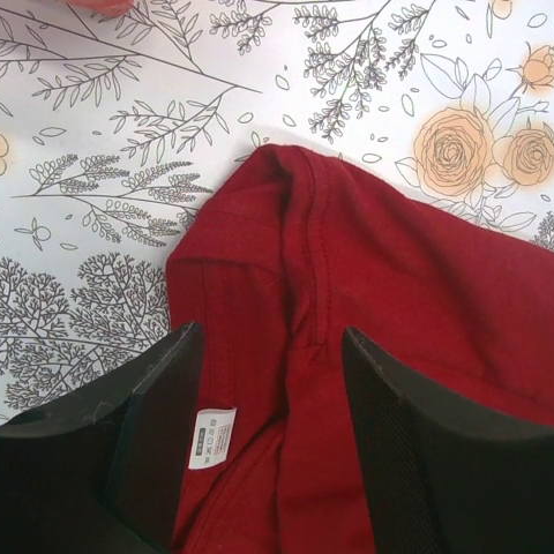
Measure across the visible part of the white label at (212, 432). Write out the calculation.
Actual size ~ 2.6 cm
Edge pixels: (207, 467), (217, 410)
Apparent size = sqrt((217 - 207)**2 + (467 - 410)**2) = 58 px
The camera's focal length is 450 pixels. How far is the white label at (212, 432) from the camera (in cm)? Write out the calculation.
Depth = focal length * actual size / apparent size = 450 * 2.6 / 58 = 20.2 cm
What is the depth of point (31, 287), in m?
0.183
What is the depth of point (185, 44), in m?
0.174
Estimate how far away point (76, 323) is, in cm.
18.9
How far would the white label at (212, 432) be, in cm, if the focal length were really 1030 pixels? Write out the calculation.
Depth = focal length * actual size / apparent size = 1030 * 2.6 / 58 = 46.2 cm
